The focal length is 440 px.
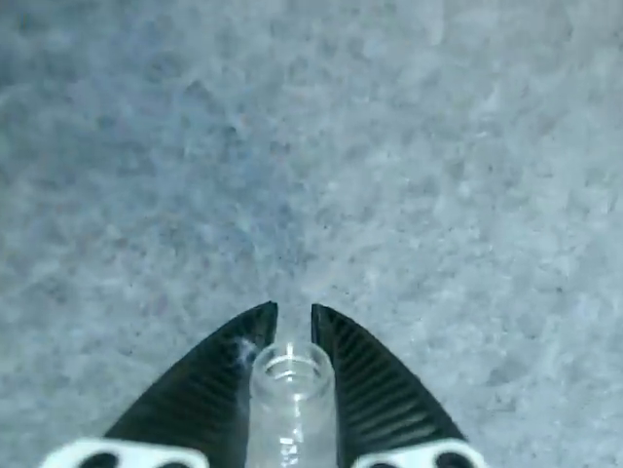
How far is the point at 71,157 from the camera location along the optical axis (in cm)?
12.2

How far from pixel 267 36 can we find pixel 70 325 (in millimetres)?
104

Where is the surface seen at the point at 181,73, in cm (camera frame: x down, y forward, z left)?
(-4.4, 12.0, 3.8)

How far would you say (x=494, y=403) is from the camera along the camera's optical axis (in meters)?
0.16

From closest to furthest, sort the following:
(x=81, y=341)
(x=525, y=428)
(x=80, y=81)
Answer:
(x=80, y=81) < (x=81, y=341) < (x=525, y=428)

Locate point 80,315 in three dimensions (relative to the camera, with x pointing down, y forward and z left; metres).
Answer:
(0.025, 0.135, 0.074)

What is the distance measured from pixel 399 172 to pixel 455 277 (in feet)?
0.14

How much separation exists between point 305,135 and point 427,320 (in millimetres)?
74

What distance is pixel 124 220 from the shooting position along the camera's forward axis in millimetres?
128

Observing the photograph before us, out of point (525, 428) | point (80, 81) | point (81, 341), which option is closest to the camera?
point (80, 81)

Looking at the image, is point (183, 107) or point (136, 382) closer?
point (183, 107)

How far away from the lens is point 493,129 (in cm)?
13.4

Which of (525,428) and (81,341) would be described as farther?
(525,428)

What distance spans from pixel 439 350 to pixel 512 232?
4.7cm

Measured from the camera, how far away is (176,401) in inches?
3.35

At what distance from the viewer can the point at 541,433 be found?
0.17m

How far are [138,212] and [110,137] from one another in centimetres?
2.2

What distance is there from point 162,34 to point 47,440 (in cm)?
13.4

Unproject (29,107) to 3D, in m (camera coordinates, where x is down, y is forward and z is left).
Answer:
(-0.034, 0.117, 0.078)

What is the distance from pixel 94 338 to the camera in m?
0.14

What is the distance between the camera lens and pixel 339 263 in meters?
0.14

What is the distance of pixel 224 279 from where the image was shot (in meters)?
0.14

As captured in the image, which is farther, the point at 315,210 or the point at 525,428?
the point at 525,428
